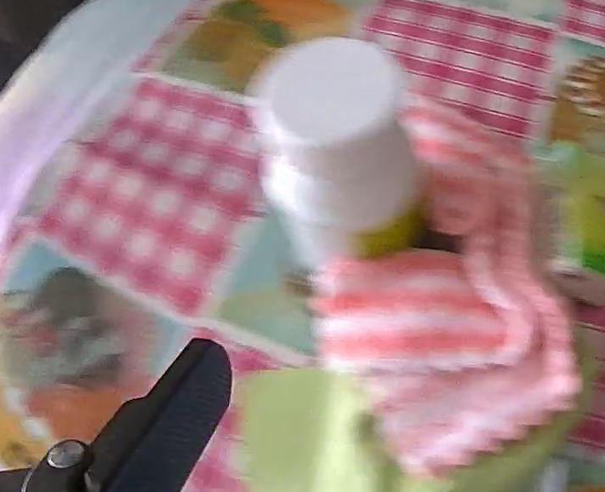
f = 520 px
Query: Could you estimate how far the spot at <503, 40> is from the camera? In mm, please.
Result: 288 mm or so.
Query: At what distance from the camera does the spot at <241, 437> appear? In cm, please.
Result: I'd estimate 21.5 cm.
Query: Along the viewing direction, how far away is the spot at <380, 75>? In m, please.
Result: Maybe 0.162 m.
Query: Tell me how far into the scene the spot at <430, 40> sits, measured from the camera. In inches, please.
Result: That's 11.8 in.
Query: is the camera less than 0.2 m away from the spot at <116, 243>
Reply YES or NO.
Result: NO
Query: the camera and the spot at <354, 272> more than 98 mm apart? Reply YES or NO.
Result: YES
